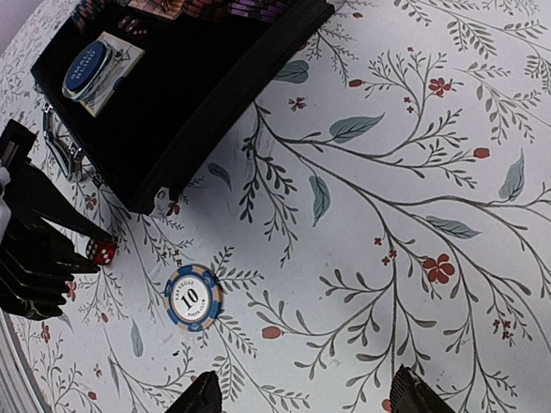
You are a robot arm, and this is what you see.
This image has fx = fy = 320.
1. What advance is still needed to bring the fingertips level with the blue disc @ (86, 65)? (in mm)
174
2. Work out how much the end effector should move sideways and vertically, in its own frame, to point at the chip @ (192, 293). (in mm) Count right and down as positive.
(-65, 26)
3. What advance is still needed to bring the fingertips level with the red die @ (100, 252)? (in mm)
103
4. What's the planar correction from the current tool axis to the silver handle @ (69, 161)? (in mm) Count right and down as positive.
(-188, -44)
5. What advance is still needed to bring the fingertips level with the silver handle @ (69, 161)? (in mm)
148
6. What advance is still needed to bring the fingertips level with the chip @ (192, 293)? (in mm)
82
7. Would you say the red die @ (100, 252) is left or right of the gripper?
left
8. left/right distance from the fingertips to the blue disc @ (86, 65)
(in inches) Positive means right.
-7.0
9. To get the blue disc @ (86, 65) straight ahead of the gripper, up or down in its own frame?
up
